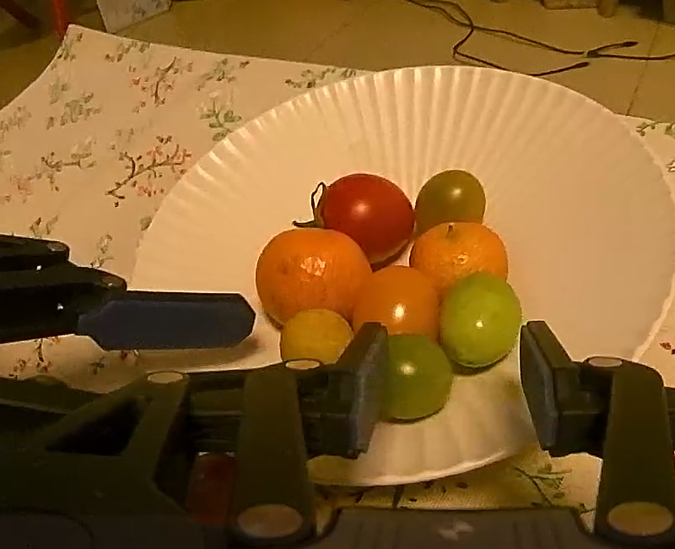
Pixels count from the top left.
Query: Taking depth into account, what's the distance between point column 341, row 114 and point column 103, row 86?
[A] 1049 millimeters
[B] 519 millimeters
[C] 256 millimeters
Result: [C]
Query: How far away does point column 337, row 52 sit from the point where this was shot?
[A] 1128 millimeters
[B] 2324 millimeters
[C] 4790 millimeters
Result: [A]
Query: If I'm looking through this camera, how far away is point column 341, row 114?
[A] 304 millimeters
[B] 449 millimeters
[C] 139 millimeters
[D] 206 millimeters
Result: [A]
